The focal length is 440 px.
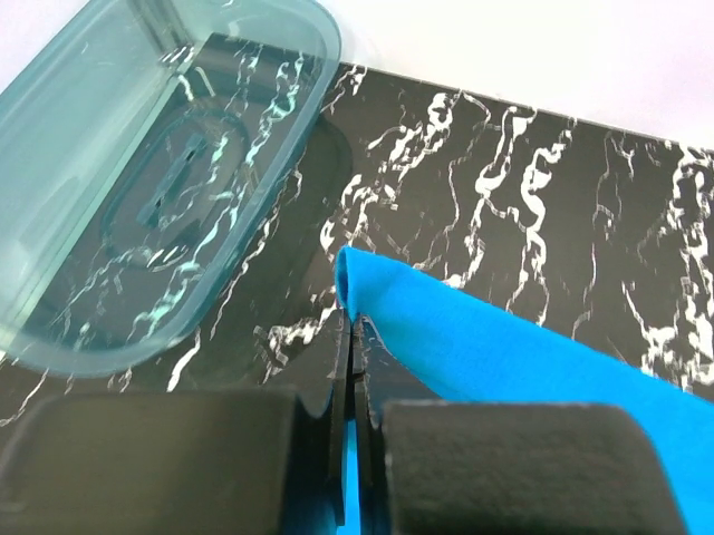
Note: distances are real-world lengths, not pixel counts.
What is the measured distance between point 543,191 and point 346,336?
1.074 feet

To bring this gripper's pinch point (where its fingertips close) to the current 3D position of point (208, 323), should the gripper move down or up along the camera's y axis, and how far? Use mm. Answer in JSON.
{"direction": "down", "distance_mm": 24}

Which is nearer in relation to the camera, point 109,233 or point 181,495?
point 181,495

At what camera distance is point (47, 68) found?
0.37 metres

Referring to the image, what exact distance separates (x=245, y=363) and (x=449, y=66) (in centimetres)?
32.9

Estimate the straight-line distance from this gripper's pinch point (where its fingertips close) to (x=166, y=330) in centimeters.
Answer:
17.1

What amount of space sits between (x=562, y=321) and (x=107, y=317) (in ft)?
1.23

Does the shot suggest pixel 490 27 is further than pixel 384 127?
No

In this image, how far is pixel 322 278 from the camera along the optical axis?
1.204ft

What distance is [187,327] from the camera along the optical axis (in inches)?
11.37

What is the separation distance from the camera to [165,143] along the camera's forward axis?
0.43 m

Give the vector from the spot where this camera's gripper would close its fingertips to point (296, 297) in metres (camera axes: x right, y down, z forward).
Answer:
(-0.050, 0.002, 0.213)

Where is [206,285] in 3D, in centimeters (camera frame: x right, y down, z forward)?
(-10.0, 0.9, 28.7)

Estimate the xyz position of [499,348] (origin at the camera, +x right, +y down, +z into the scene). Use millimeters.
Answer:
(58, 32, 179)

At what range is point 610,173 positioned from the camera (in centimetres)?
38.9

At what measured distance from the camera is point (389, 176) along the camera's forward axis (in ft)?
1.31

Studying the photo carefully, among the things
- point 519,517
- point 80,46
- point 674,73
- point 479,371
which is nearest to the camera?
point 519,517

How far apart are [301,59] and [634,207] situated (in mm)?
353

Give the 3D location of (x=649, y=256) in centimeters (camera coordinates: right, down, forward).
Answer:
(24.2, -1.2, 35.8)

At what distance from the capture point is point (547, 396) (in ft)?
0.62

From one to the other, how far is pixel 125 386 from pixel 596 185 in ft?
1.42

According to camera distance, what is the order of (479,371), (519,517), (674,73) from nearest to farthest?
(519,517) → (479,371) → (674,73)

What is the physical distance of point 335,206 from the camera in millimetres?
392

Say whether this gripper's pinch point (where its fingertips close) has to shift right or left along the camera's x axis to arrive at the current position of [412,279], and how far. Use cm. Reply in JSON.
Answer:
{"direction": "right", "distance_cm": 2.3}

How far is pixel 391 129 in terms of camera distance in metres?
0.42

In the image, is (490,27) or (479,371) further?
(490,27)

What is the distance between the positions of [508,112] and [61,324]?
447mm
